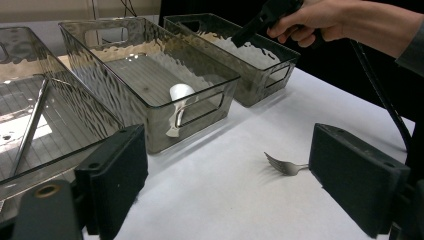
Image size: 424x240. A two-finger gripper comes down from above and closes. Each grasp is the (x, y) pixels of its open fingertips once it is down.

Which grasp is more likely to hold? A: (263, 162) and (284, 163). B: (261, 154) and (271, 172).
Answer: B

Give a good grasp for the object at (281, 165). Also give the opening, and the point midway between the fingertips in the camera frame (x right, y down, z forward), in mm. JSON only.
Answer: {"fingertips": [[271, 171], [276, 156]], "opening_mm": 30, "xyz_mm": [84, 58, 288]}

